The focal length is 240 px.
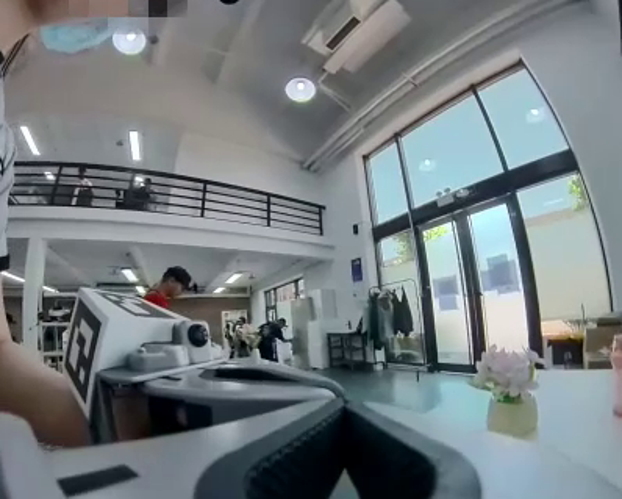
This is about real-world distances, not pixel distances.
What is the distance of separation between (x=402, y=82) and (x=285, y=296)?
18.941 ft

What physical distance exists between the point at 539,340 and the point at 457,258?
5.575ft

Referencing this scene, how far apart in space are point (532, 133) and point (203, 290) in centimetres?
777.4

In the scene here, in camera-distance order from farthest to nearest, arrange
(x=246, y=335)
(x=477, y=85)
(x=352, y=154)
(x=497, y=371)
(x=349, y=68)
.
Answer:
(x=352, y=154)
(x=349, y=68)
(x=477, y=85)
(x=246, y=335)
(x=497, y=371)

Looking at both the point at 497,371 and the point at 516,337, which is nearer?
the point at 497,371

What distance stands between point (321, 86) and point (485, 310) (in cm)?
475.3

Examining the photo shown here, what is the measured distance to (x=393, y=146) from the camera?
4.498m

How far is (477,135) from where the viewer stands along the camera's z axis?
3.009m

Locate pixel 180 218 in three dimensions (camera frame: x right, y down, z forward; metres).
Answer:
(-2.160, -0.553, 3.776)

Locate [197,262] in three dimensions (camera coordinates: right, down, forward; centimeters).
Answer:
(-246.5, 22.5, 498.8)

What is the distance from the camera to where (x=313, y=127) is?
5434 millimetres

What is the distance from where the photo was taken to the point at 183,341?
158 mm

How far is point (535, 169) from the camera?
87.22 inches

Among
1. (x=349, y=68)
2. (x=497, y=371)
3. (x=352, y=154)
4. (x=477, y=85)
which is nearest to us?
(x=497, y=371)

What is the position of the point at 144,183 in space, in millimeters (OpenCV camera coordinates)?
(-2995, -1237, 3888)

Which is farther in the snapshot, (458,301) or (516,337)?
(458,301)

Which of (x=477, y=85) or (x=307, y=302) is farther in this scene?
(x=307, y=302)

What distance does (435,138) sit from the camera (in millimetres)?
3674

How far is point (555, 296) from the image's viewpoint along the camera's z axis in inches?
74.91

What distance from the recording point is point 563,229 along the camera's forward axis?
191.8 cm

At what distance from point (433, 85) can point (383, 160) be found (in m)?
1.744

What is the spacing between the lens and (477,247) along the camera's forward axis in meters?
2.950

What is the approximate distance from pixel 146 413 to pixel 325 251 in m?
5.240
